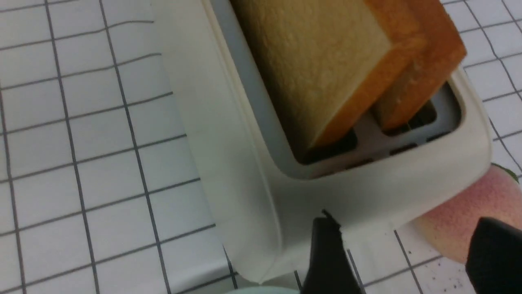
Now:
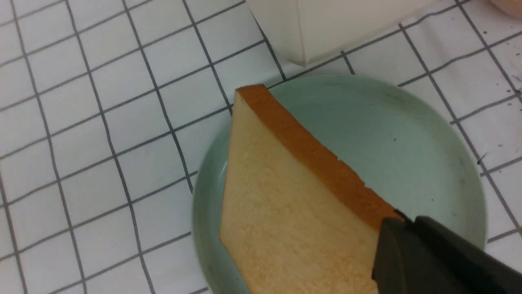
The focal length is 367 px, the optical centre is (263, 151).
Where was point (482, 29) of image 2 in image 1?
[407, 249]
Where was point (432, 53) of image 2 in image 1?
[366, 267]
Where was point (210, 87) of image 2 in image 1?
[152, 270]
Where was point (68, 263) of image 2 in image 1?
out of view
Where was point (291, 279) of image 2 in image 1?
out of view
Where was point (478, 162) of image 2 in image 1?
out of view
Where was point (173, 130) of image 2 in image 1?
out of view
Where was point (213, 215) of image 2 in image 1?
out of view
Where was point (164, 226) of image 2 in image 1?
out of view
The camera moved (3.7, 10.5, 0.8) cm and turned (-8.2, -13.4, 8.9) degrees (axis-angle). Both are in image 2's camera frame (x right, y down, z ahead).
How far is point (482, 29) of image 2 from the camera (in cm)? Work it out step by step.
Match in image 1: (407, 249)
Lens distortion: small
Without the rotation = (407, 249) rotated by (8.2, 13.4, -8.9) degrees = (524, 171)
Shift in y = 171 − 29 = 142 px
Pixels from centre = 171 − 151 = 20 px
Depth = (focal length × move down − pixels from centre × move ahead) / shift = (367 × 10.5 − 20 × 0.8) / 142 = (3853.5 − 16) / 142 = 3837.5 / 142 = 27.0 cm
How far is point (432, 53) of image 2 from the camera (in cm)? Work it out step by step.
Match in image 1: (366, 267)
Lens distortion: small
Without the rotation = (366, 267) rotated by (8.2, 13.4, -8.9) degrees = (476, 195)
Shift in y = 195 − 53 = 142 px
Pixels from centre = 195 − 151 = 44 px
Depth = (focal length × move down − pixels from centre × move ahead) / shift = (367 × 10.5 − 44 × 0.8) / 142 = (3853.5 − 35.2) / 142 = 3818.3 / 142 = 26.9 cm
